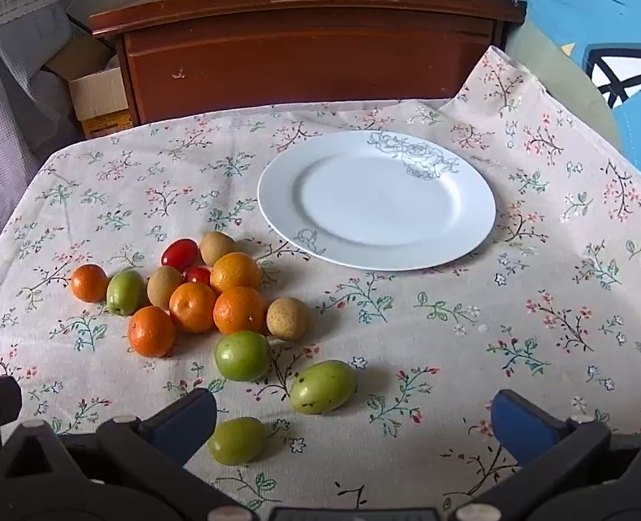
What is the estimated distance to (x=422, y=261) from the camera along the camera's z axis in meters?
0.295

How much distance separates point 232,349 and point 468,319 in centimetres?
15.5

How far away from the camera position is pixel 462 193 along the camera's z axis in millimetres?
363

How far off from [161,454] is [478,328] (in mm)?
235

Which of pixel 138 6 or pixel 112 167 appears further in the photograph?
pixel 112 167

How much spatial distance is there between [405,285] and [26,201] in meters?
0.418

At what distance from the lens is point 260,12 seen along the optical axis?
1.310 ft

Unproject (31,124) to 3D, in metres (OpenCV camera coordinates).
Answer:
(-0.450, -0.219, 0.518)

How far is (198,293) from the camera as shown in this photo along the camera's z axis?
26.2 cm

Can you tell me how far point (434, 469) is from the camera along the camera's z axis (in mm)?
195

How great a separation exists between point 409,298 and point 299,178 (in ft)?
0.530

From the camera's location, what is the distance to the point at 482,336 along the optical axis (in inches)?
10.21

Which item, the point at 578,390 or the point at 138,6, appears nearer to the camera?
the point at 578,390

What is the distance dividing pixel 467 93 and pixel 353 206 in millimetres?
239

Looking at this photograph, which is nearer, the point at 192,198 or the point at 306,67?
the point at 192,198

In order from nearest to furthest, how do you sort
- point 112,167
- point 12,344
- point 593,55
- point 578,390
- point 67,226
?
point 578,390 → point 12,344 → point 593,55 → point 67,226 → point 112,167

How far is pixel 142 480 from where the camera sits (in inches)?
2.54

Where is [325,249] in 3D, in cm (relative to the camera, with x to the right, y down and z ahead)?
(0.4, -0.8, 30.4)

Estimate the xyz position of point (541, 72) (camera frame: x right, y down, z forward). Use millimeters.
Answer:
(232, -209, 380)

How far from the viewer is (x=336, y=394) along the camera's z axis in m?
0.213

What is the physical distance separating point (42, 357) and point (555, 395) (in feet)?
1.146

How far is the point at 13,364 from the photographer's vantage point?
0.247 metres

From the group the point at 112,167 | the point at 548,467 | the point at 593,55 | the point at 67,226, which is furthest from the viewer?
the point at 112,167
